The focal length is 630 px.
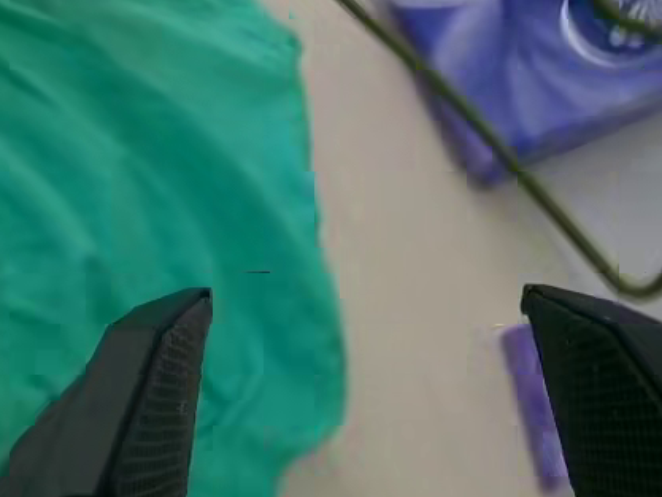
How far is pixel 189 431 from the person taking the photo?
0.293 ft

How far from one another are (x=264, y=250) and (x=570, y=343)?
0.575ft

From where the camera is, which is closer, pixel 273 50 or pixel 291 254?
pixel 291 254

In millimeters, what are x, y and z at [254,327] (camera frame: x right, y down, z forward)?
(-29, 30, 237)

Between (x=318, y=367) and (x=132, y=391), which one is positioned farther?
(x=318, y=367)

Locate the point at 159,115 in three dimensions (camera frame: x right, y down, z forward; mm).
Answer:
(-68, -53, 245)

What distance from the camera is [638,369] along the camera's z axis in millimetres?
73

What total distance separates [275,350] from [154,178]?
0.080 metres

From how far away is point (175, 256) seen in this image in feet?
0.743

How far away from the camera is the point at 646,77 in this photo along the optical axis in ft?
1.770

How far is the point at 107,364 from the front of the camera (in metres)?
0.072

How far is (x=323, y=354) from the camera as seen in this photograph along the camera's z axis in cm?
24.3

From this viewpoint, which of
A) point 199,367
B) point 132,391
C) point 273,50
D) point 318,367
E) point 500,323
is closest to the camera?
point 132,391

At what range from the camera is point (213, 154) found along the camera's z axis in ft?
0.820

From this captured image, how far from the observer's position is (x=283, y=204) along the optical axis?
10.88 inches

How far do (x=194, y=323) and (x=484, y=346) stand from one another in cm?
40.4

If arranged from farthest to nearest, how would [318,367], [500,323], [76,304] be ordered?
[500,323] > [318,367] > [76,304]

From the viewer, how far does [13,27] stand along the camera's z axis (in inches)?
8.49

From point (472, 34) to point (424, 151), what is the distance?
0.121 metres

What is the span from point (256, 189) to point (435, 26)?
0.379 m

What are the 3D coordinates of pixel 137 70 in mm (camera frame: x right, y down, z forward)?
(-77, -71, 247)
